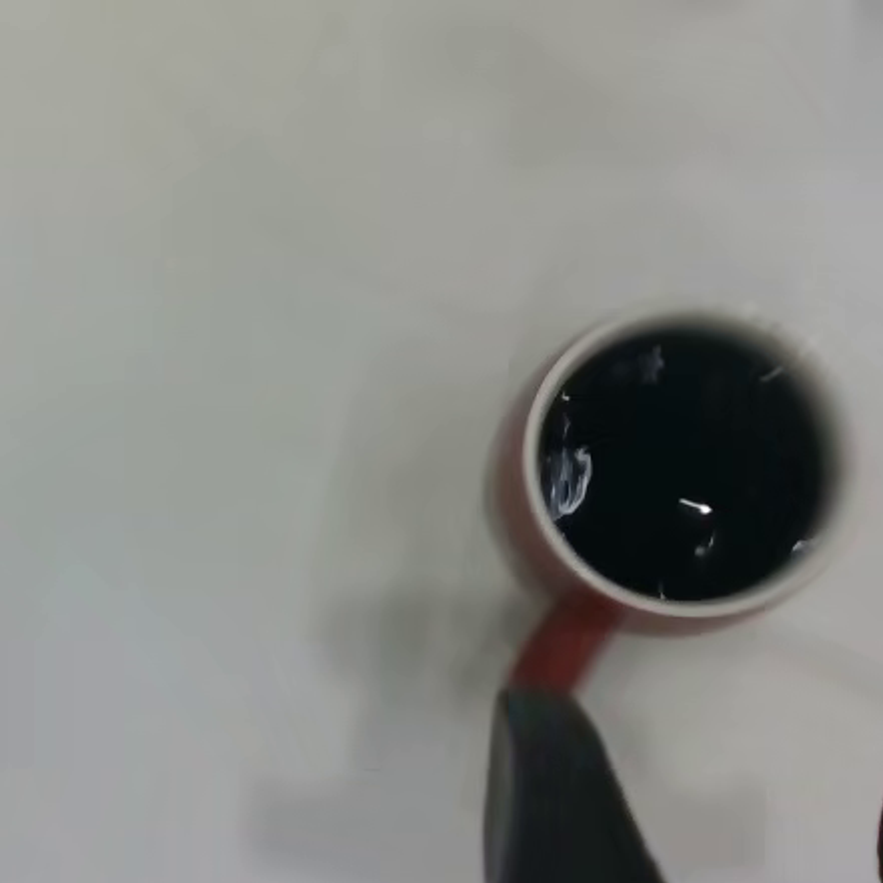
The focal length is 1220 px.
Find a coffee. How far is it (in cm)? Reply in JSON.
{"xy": [685, 461], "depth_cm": 33.2}
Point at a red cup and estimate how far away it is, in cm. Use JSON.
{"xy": [593, 605], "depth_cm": 34.0}
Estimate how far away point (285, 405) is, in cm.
41.7
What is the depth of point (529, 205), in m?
0.405
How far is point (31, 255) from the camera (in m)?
0.439
